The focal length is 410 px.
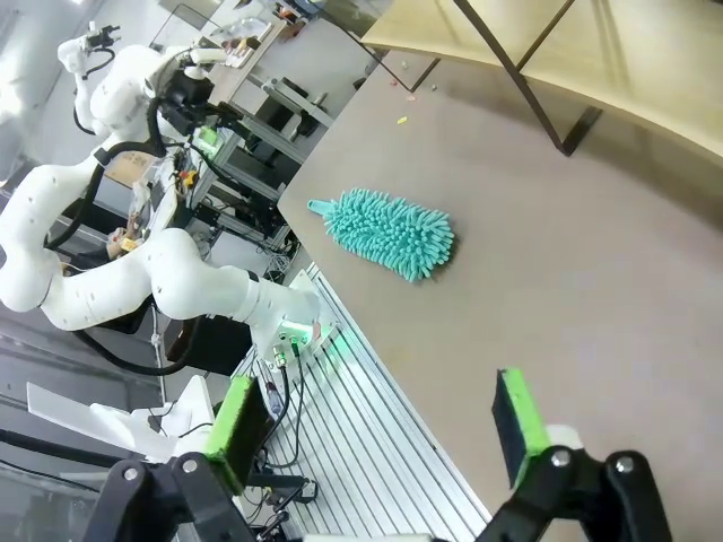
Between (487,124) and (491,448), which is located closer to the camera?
(491,448)

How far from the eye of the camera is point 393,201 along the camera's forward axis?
0.668 m

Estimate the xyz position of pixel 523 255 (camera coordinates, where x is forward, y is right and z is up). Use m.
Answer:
(0.496, 0.207, 0.029)

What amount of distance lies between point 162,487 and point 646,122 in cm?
39.8

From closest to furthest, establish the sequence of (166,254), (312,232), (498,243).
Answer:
(498,243) → (166,254) → (312,232)

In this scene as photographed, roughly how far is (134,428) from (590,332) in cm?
91.3

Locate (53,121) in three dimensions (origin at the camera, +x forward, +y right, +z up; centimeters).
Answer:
(268.9, -273.4, 139.1)

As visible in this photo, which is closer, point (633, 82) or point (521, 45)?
point (633, 82)

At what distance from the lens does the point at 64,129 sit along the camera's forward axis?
2778 millimetres

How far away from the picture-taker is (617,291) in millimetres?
394

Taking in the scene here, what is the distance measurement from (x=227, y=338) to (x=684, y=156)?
2.452m

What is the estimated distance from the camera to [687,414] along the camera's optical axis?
0.966ft

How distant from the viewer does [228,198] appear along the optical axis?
2.325m

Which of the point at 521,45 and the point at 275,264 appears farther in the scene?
the point at 275,264

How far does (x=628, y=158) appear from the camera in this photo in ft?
1.396

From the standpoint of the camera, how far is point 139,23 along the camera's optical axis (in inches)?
107.33

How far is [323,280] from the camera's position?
3.323 ft

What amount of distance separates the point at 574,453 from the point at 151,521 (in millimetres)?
110

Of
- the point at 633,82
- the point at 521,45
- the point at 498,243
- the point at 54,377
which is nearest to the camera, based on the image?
the point at 633,82

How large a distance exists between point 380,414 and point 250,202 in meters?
1.956

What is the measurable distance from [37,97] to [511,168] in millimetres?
3902

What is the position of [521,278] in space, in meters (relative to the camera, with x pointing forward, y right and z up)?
(0.488, 0.200, 0.000)

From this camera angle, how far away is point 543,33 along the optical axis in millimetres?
382
